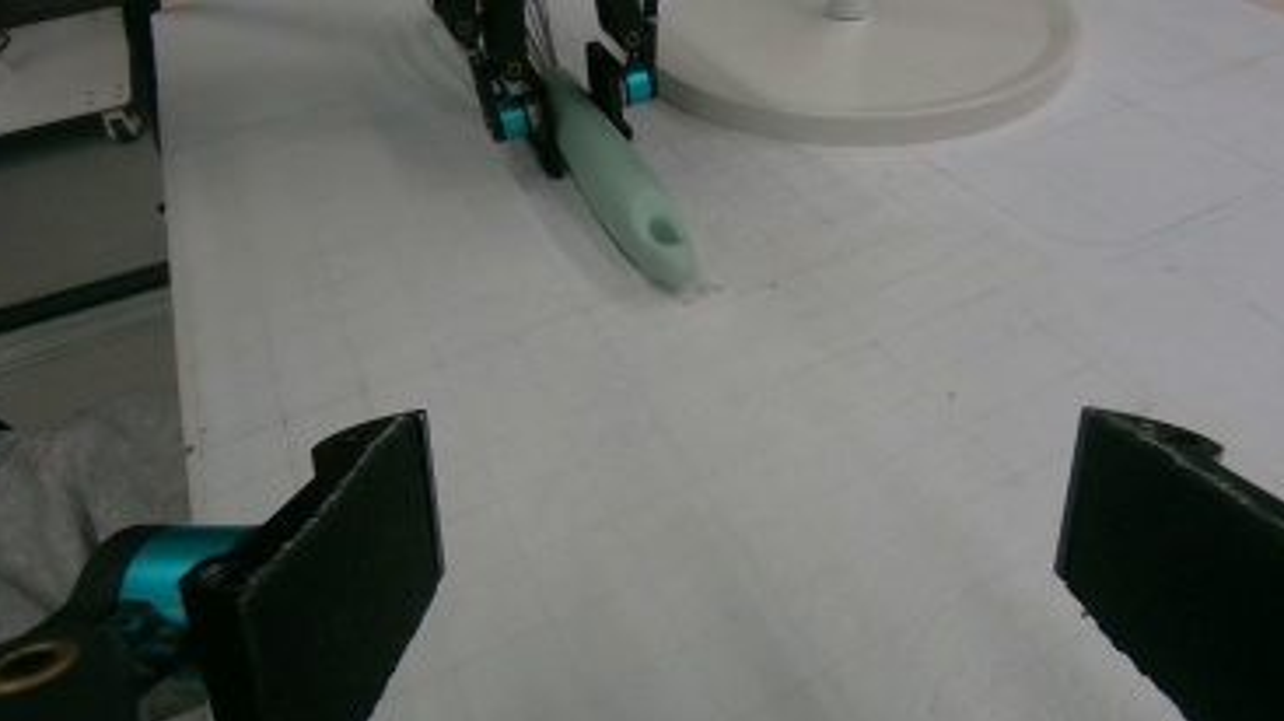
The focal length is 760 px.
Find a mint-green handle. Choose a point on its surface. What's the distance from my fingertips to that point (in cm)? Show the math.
Where the fingertips would meet: pixel (727, 463), depth ≈ 11.2 cm
Mint-green handle: pixel (635, 208), depth ≈ 25.1 cm
Forward = object depth − fingertip depth = 25.1 − 11.2 = 13.9 cm
Right of the fingertips ≈ -2.0 cm
Down from the fingertips ≈ -7.6 cm
Distance = √(forward² + right² + down²) = √(13.9² + (-2.0)² + (-7.6)²) = 16.0 cm
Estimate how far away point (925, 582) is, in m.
0.174
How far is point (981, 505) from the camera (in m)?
0.187
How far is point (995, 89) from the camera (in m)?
0.308
